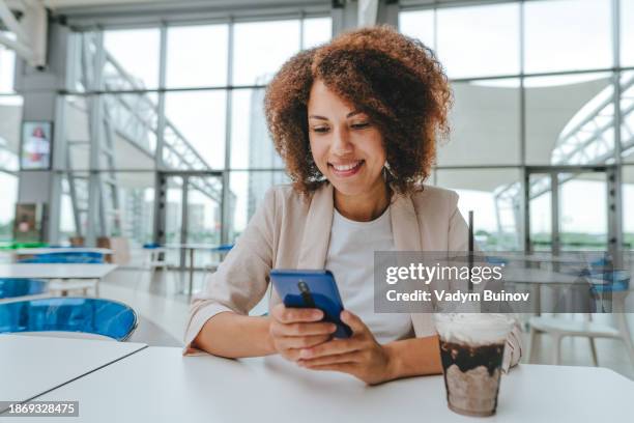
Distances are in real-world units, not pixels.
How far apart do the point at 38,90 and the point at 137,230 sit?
3.68 meters

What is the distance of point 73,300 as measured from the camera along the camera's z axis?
1487 mm

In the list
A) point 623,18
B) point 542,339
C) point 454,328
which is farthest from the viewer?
point 623,18

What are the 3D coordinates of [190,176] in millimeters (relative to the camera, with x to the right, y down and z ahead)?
(-2575, -704, 9039)

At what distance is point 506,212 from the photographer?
25.0ft

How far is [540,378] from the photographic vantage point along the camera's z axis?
2.65 ft

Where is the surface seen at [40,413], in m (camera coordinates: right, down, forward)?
(-0.40, 0.29, 0.64)

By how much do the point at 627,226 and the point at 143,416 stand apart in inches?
324

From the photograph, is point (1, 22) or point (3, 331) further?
point (1, 22)

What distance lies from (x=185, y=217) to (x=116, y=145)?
2.19m

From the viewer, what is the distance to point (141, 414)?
63cm

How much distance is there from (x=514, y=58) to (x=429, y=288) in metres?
7.70

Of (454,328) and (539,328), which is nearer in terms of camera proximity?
(454,328)

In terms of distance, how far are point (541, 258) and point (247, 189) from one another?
21.4ft

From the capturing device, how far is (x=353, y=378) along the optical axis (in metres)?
0.80

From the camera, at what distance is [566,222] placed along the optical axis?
288 inches

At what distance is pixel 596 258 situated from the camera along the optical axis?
229 cm

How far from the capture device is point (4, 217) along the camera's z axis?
953 centimetres

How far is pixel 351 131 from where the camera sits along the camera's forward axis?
1.11 metres

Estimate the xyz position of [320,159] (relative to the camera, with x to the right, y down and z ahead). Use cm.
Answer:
(1, -14, 116)

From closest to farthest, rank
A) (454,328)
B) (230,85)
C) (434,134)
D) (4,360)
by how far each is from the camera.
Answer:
(454,328) < (4,360) < (434,134) < (230,85)

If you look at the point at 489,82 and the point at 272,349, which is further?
the point at 489,82

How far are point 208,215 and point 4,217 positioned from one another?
452 centimetres
